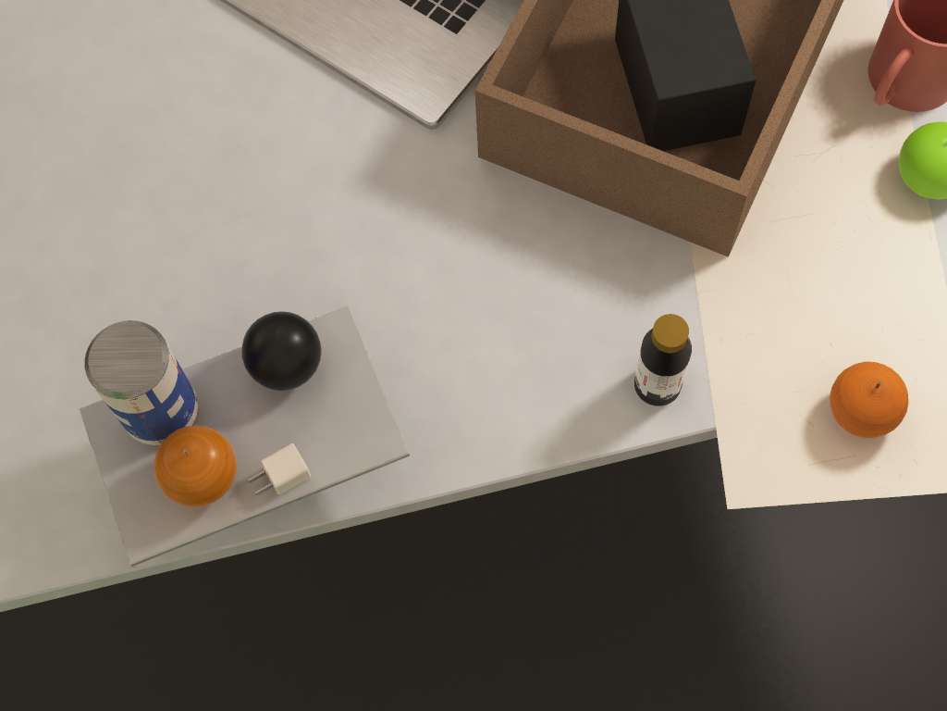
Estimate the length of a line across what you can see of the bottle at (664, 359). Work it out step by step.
Physical size ≈ 4.1 cm
Endpoints: (640, 353), (687, 365)
Size in pixels = sqrt((687 - 640)^2 + (365 - 353)^2) = 49 px
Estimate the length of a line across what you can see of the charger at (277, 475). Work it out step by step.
Physical size ≈ 3.2 cm
Endpoints: (267, 456), (286, 490)
Size in pixels = sqrt((286 - 267)^2 + (490 - 456)^2) = 39 px
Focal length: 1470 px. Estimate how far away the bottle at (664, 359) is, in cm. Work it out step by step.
Depth = focal length * physical size / size in pixels = 1470 * 4.1 / 49 = 123.0 cm
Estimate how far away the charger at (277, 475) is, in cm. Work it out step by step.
Depth = focal length * physical size / size in pixels = 1470 * 3.2 / 39 = 120.6 cm
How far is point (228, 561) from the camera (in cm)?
201.9
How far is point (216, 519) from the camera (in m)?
1.220
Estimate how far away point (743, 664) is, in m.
1.947
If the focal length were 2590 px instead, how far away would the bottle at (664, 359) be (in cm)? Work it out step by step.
Depth = focal length * physical size / size in pixels = 2590 * 4.1 / 49 = 216.7 cm
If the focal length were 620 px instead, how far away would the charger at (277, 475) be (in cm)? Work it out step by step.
Depth = focal length * physical size / size in pixels = 620 * 3.2 / 39 = 50.9 cm
